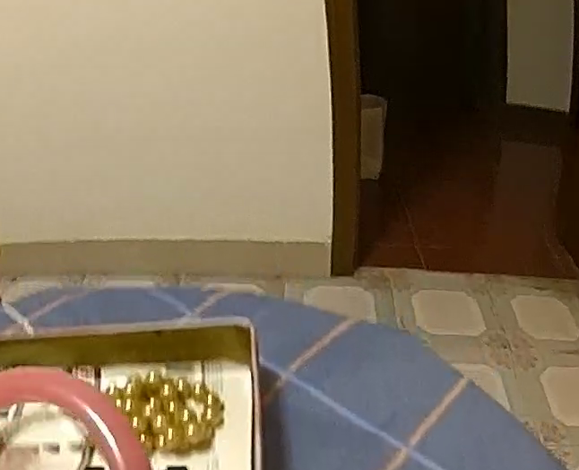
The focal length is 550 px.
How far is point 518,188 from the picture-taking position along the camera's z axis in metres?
2.187

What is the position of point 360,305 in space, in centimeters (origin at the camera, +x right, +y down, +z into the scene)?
(19.0, 17.7, 143.6)

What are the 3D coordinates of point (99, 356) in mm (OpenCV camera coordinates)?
(-113, 72, 310)

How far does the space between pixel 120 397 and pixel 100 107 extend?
1.192 meters

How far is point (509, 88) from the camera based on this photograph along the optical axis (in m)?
2.856

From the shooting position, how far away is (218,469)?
263 millimetres

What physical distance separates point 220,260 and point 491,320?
0.767m

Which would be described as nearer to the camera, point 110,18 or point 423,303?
point 110,18

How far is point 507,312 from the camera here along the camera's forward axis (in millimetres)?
1407

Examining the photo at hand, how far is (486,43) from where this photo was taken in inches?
107.57

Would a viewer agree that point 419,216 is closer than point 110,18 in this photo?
No

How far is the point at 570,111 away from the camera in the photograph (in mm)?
2887

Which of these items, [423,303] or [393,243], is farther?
[393,243]

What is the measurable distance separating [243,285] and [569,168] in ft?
6.250

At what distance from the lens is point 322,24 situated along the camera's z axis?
1.240 metres

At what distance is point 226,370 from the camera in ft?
1.051

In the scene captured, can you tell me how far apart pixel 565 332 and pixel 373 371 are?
1244 millimetres

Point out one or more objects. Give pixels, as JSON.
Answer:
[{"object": "tin", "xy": [238, 422]}]
